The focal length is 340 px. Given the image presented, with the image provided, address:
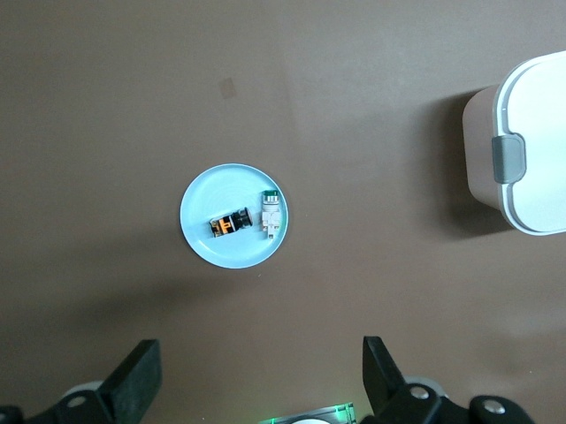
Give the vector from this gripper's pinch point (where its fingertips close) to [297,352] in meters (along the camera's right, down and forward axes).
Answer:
(0.033, 0.205, 0.500)

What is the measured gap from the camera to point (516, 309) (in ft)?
2.175

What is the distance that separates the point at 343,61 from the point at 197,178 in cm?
31.0

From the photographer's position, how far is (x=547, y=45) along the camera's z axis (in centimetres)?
56.6

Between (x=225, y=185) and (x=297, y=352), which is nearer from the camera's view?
(x=225, y=185)

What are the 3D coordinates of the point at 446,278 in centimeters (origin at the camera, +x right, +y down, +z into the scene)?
(30.2, 11.9, 64.4)

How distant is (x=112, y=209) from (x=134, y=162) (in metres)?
0.092

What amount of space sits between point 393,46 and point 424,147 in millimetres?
176

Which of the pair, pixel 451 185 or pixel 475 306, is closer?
pixel 451 185

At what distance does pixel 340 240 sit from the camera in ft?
2.037

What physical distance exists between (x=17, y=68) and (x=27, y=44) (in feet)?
0.136

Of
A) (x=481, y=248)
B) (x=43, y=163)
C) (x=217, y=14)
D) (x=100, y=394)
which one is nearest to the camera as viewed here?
(x=100, y=394)

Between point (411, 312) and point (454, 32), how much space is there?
498 mm

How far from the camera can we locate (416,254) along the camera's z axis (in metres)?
0.632

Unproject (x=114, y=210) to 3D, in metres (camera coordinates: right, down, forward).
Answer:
(-0.298, -0.009, 0.593)

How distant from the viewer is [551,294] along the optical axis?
659 millimetres

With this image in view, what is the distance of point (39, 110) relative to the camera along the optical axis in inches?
21.84

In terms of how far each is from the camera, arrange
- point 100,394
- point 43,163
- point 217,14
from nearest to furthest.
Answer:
point 100,394 → point 217,14 → point 43,163

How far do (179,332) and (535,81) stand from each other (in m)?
0.681

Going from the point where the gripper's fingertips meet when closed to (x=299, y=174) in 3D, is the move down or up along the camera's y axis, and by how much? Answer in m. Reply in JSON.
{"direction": "up", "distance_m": 0.133}

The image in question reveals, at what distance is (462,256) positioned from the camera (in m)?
0.636

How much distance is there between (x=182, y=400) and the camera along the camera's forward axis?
26.58 inches

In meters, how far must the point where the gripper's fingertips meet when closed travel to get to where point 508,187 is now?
0.440

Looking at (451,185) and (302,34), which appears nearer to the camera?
(302,34)

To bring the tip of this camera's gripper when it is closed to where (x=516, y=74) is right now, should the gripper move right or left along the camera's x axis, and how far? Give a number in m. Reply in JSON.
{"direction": "right", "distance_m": 0.303}

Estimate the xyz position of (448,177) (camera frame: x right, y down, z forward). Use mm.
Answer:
(289, -68, 605)

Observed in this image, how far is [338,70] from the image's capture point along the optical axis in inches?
22.08
